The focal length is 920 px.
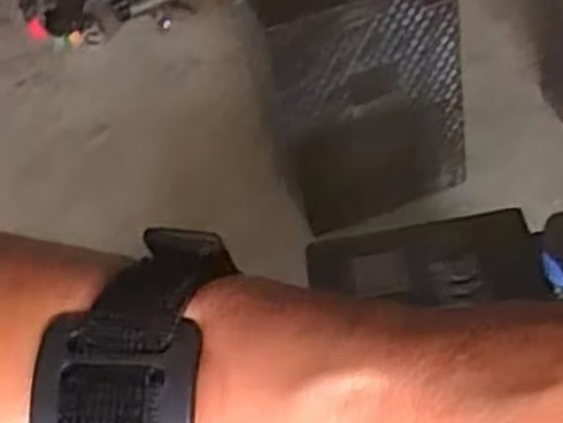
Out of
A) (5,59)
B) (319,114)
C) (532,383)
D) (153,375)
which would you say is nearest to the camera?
(532,383)

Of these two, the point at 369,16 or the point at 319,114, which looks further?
the point at 319,114

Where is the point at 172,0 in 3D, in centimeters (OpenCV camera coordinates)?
(-14.6, -28.6, 125.6)

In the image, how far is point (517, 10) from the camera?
109.3cm

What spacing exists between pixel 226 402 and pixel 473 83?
3.268ft

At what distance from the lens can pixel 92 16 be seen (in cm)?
122.8

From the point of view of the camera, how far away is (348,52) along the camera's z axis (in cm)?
83.4

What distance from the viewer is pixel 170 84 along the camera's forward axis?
3.771 ft

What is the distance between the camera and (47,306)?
0.215 meters

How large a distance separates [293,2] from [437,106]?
18.6 cm

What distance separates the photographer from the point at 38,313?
0.215 m

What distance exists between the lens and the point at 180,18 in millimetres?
1254

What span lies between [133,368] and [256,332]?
27 millimetres

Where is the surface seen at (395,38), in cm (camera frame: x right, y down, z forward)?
(10.3, -15.6, 82.0)

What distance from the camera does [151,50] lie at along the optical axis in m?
1.224

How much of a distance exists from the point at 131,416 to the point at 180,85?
0.974 meters

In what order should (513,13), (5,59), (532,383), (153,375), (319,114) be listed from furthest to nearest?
(5,59), (513,13), (319,114), (153,375), (532,383)

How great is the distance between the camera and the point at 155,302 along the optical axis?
206mm

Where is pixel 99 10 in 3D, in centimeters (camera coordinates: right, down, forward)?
(-25.0, -27.6, 128.4)

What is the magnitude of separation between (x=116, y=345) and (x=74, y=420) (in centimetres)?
1.7

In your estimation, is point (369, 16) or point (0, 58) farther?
point (0, 58)

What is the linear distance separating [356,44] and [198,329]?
2.140 feet

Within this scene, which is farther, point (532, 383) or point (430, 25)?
point (430, 25)
